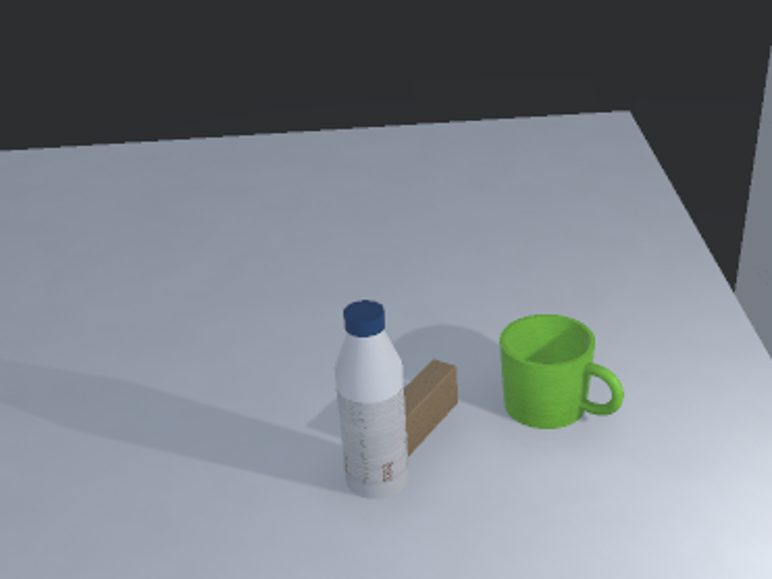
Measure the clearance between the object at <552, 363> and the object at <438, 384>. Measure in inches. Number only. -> 1.5
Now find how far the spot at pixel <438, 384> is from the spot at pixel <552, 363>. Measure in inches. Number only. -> 4.6
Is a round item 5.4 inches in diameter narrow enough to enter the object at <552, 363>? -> No.
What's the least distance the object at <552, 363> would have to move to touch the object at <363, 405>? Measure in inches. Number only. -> 4.2
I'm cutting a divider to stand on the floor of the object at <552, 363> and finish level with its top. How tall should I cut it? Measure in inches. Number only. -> 2.5
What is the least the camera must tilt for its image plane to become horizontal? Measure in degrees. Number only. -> 59
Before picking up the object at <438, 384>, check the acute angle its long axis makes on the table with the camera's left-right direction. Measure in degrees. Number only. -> 58
